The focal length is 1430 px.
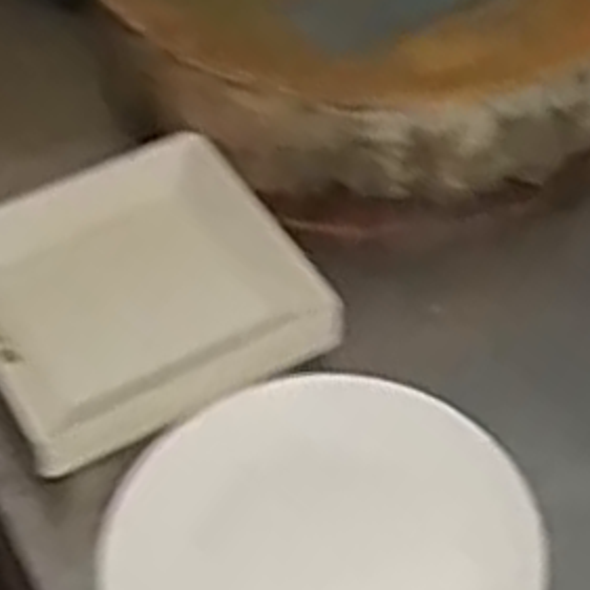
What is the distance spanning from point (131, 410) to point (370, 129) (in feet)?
0.755

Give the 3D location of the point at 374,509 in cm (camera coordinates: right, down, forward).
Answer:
(4.3, 11.3, 77.8)

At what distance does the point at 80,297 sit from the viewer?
35.56 inches

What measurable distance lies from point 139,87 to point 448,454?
35.5 cm

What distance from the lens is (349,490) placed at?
0.784 m

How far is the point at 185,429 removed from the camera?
0.821m

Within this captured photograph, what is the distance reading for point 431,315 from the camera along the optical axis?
37.43 inches

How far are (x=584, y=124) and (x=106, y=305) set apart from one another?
33.9 centimetres

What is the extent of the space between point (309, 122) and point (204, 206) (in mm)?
86

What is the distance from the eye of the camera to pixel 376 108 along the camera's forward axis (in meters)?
0.894

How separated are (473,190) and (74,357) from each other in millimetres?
282

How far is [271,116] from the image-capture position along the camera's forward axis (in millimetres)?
920

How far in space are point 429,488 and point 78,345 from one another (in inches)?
9.29

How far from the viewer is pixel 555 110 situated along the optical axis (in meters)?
0.945

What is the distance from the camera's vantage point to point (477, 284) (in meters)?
0.954

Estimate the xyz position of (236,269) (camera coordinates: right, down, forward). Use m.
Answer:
(-0.035, -0.016, 0.886)

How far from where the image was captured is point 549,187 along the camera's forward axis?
39.59 inches

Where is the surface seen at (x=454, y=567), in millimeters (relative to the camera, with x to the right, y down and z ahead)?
(83, 140, 756)
